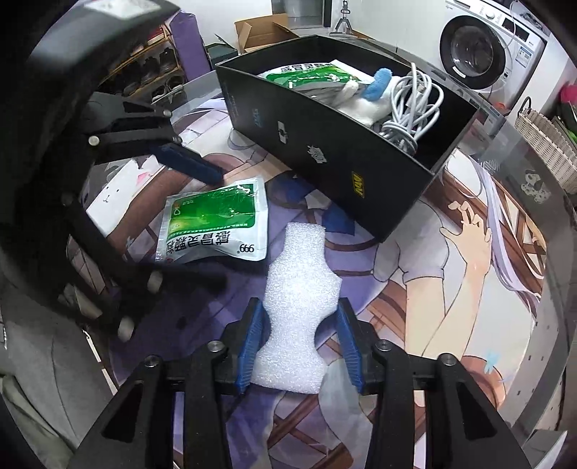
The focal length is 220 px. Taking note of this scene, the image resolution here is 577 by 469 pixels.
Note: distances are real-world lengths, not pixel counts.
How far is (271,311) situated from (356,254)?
6.1 centimetres

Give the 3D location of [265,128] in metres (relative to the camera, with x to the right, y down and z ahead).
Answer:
(-0.024, -0.087, 0.140)

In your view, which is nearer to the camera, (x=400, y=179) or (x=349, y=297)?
(x=400, y=179)

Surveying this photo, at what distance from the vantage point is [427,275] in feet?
0.418

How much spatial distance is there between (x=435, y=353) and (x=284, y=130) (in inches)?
6.78

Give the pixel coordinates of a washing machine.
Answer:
(483, 47)

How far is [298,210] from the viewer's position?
0.145 m

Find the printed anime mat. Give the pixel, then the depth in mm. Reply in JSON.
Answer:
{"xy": [450, 252], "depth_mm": 132}

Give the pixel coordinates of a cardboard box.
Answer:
(260, 32)

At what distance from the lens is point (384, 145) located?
8.0 centimetres

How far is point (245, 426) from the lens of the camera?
0.098 metres

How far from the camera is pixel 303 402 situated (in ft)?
0.340

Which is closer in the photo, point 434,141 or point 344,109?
point 344,109

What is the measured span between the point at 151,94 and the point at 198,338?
1.358m

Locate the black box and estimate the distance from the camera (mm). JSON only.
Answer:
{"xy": [324, 152], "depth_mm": 115}

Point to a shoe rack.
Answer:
(151, 72)

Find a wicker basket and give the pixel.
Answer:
(548,144)

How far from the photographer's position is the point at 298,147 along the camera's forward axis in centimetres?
13.0

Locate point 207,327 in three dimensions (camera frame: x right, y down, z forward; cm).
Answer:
(-5.5, 4.6, 11.9)

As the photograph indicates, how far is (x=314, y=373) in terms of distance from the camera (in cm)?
10.3

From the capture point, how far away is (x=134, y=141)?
8.0cm

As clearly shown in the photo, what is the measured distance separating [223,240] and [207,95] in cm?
29.7

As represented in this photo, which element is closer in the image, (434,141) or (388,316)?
(388,316)
